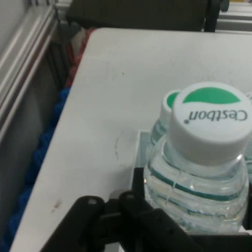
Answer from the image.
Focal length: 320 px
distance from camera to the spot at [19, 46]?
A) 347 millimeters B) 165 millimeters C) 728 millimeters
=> C
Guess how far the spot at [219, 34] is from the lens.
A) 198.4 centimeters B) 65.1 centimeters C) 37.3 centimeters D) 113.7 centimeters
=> B
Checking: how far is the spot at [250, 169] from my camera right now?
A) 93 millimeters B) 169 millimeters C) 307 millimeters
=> C
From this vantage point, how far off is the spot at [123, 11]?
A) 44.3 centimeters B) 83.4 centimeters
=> B
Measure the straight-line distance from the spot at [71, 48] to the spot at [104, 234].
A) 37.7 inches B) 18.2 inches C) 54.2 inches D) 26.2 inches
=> A
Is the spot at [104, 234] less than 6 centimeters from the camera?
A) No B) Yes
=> A
